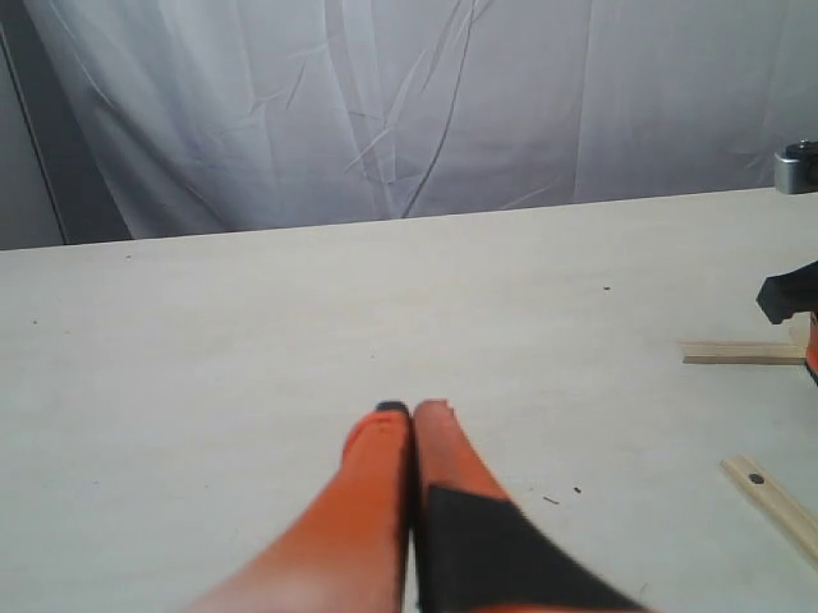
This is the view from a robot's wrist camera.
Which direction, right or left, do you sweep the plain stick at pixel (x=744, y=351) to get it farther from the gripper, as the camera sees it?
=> right
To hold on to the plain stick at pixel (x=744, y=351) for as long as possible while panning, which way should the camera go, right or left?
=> right
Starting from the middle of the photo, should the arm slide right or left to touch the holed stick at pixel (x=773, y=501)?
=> right
